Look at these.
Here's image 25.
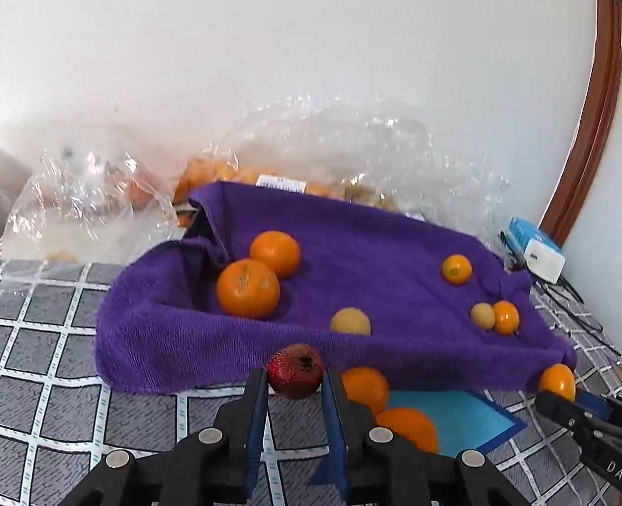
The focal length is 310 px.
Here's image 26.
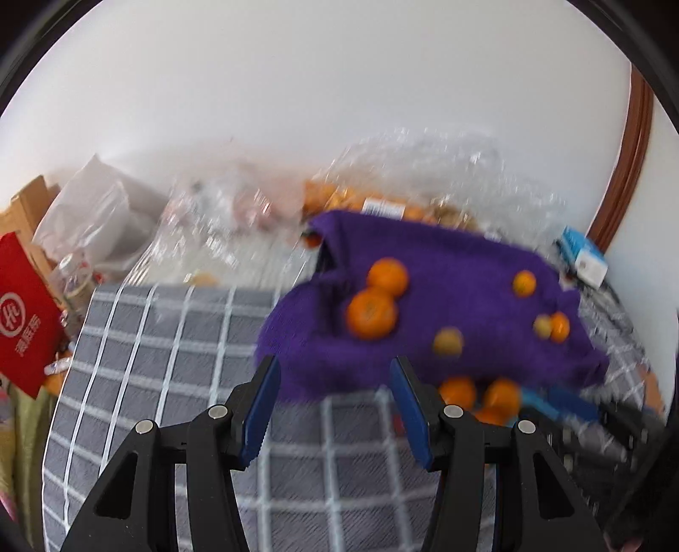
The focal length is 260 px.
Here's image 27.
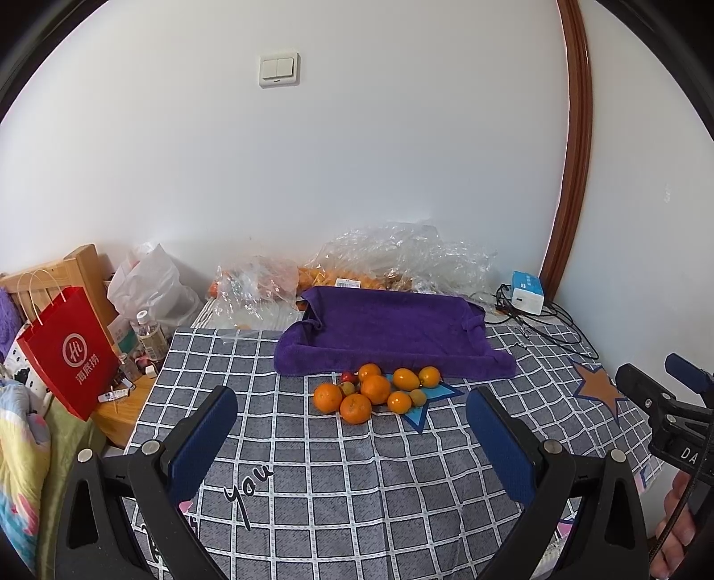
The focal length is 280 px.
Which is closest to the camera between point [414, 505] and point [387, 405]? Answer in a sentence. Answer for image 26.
Point [414, 505] is closer.
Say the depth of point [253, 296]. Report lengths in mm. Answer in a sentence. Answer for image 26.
I'd estimate 234 mm.
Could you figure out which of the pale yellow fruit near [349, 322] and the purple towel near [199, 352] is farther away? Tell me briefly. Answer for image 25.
The pale yellow fruit, by depth.
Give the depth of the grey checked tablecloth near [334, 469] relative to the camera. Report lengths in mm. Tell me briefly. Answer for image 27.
Depth: 274 mm.
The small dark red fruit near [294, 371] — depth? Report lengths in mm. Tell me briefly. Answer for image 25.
Estimated at 107 mm.
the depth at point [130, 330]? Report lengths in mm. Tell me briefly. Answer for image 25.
Depth: 126 mm.
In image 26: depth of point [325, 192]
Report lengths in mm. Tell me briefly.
Estimated at 349 mm.
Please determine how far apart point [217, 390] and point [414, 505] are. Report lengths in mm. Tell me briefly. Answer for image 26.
Roughly 161 mm in a straight line.
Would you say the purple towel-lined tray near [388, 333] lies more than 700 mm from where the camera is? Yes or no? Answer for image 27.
no
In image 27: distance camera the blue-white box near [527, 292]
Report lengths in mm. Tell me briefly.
About 592 mm.
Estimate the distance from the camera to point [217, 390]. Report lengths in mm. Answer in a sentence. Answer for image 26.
The depth is 170 mm.
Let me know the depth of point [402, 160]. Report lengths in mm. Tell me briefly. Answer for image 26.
348 mm, roughly.
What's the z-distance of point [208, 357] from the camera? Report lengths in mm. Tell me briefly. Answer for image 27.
About 413 mm.
